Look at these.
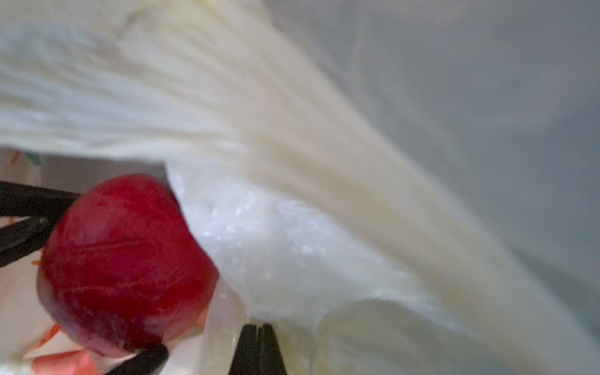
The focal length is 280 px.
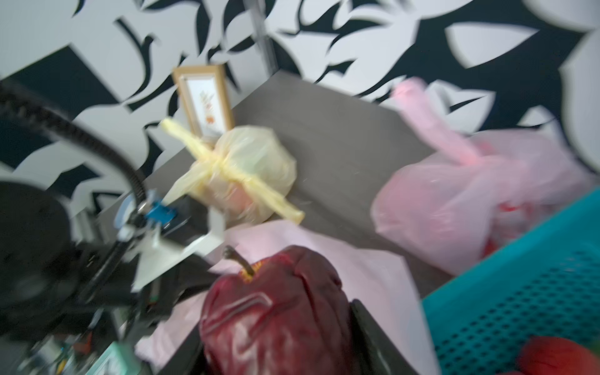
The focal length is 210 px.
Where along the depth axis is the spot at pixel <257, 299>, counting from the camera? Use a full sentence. Seen from the camera, the spot at pixel <257, 299> lies at a depth of 6.3 centimetres.
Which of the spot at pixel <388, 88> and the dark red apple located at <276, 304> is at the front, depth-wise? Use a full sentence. Depth-wise, of the spot at pixel <388, 88> and the dark red apple located at <276, 304>, the nearer is the dark red apple located at <276, 304>.
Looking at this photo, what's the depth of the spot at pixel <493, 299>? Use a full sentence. From where the picture was taken, the spot at pixel <493, 299> is about 26.5 centimetres away.
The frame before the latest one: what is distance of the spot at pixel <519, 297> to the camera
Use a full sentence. The estimated depth of the spot at pixel <519, 297> from the camera is 11.3 centimetres.
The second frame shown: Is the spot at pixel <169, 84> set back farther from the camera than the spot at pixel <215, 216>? yes
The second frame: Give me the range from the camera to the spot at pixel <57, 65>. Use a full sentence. The z-distance from the camera to the spot at pixel <57, 65> is 44.6 centimetres.
